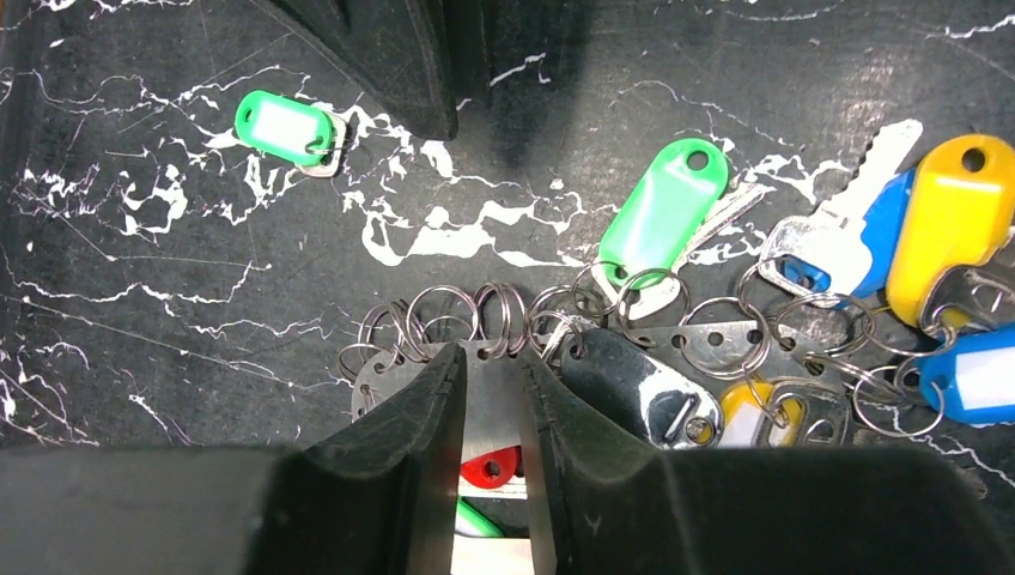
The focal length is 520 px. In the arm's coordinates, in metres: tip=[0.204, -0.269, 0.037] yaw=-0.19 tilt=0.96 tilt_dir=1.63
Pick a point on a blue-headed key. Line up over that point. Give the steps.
Blue-headed key: pixel (826, 248)
Where the gripper would land: (513, 348)
Gap right in the image ≈ 0.089 m
Gap up in the image ≈ 0.028 m
Image right, in the arm's axes = (cos(yaw), sin(yaw)) = (cos(-0.19), sin(-0.19)) = (0.982, -0.189)
Image up, in the arm's axes = (-sin(yaw), cos(yaw)) = (0.189, 0.982)
Move = gap right × image right + gap up × image up = 0.089 × (0.982, -0.189) + 0.028 × (0.189, 0.982) = (0.093, 0.011) m
New position = tip + move = (0.204, -0.269) + (0.093, 0.011) = (0.297, -0.258) m
Length of the move = √(0.093² + 0.011²) = 0.094 m
Already lined up (within 0.02 m)? 0.094 ≥ 0.02, so no
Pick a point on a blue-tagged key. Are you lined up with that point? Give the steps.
Blue-tagged key: pixel (967, 371)
Where the gripper would land: (513, 348)
Gap right in the image ≈ 0.118 m
Gap up in the image ≈ -0.003 m
Image right, in the arm's axes = (cos(yaw), sin(yaw)) = (cos(-0.19), sin(-0.19)) = (0.982, -0.189)
Image up, in the arm's axes = (-sin(yaw), cos(yaw)) = (0.189, 0.982)
Move = gap right × image right + gap up × image up = 0.118 × (0.982, -0.189) + (-0.003) × (0.189, 0.982) = (0.115, -0.025) m
New position = tip + move = (0.204, -0.269) + (0.115, -0.025) = (0.319, -0.294) m
Length of the move = √(0.115² + (-0.025)²) = 0.118 m
Lined up (within 0.02 m)? 0.118 ≥ 0.02, so no
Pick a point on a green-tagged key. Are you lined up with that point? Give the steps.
Green-tagged key: pixel (678, 191)
Where the gripper would land: (513, 348)
Gap right in the image ≈ 0.052 m
Gap up in the image ≈ 0.047 m
Image right, in the arm's axes = (cos(yaw), sin(yaw)) = (cos(-0.19), sin(-0.19)) = (0.982, -0.189)
Image up, in the arm's axes = (-sin(yaw), cos(yaw)) = (0.189, 0.982)
Move = gap right × image right + gap up × image up = 0.052 × (0.982, -0.189) + 0.047 × (0.189, 0.982) = (0.060, 0.036) m
New position = tip + move = (0.204, -0.269) + (0.060, 0.036) = (0.264, -0.233) m
Length of the move = √(0.060² + 0.036²) = 0.070 m
Lined up (within 0.02 m)? 0.070 ≥ 0.02, so no
